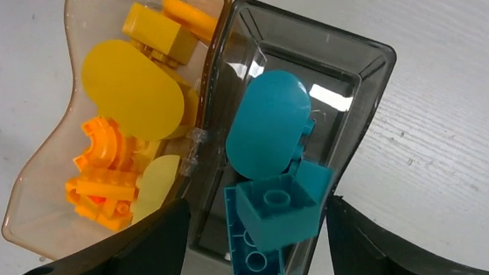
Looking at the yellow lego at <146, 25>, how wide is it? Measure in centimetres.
About 1.9 cm.
